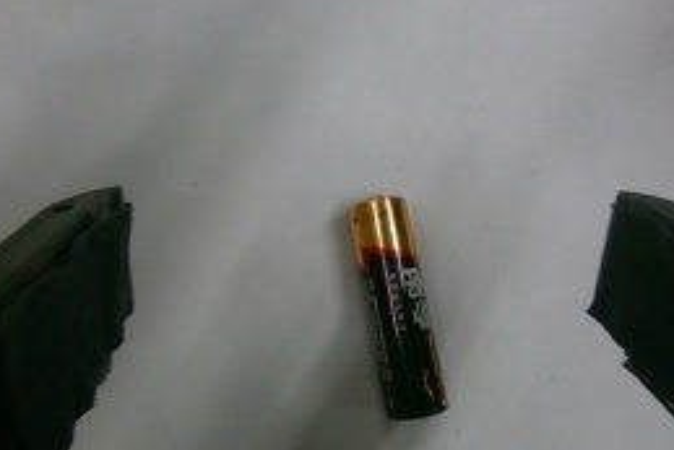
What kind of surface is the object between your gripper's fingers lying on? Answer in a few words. A plain whitish-grey surface
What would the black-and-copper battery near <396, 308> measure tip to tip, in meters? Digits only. 0.048
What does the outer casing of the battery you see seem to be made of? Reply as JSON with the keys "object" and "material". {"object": "battery", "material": "metal"}
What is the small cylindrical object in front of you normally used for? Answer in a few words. Powering small electronic devices
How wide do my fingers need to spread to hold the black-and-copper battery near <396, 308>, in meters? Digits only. 0.013
